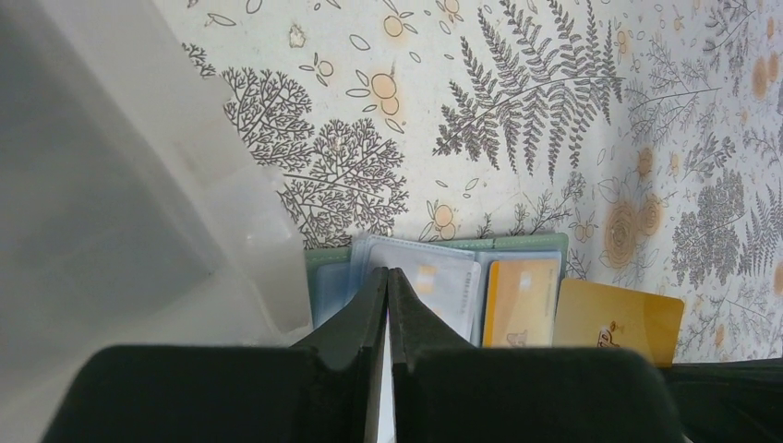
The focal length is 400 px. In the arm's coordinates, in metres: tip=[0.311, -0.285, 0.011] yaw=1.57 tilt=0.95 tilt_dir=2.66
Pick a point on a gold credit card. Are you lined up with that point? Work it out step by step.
Gold credit card: at (523, 279)
Going straight down, the gripper lands at: (375, 271)
Offset right in the image: about 0.073 m
Offset up in the image: about -0.009 m
Image right, in the arm's axes = (cos(yaw), sin(yaw)) = (cos(1.57), sin(1.57)) = (0.001, 1.000)
Image up, in the arm's axes = (-sin(yaw), cos(yaw)) = (-1.000, 0.001)
Move = offset right * image right + offset up * image up = 0.073 * (0.001, 1.000) + (-0.009) * (-1.000, 0.001) = (0.009, 0.073) m
Goal = tip + move = (0.311, -0.285) + (0.009, 0.073) = (0.320, -0.212) m
Distance to move = sqrt(0.009^2 + 0.073^2) = 0.074 m
Lined up (within 0.02 m)? 0.074 >= 0.02, so no
